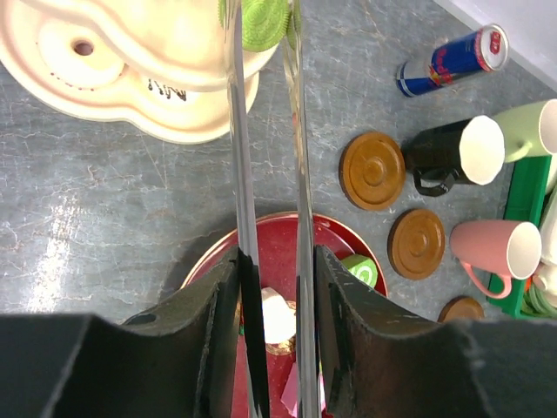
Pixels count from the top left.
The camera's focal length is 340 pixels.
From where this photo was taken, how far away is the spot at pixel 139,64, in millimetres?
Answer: Maybe 218 millimetres.
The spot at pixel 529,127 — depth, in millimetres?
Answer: It's about 492 millimetres away.
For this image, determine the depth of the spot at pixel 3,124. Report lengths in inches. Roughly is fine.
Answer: That's 12 inches.
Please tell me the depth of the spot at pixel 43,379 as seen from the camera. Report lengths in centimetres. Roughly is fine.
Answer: About 3 centimetres.
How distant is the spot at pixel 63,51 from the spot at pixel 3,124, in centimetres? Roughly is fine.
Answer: About 9 centimetres apart.
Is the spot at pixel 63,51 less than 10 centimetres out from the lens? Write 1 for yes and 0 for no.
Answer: 0
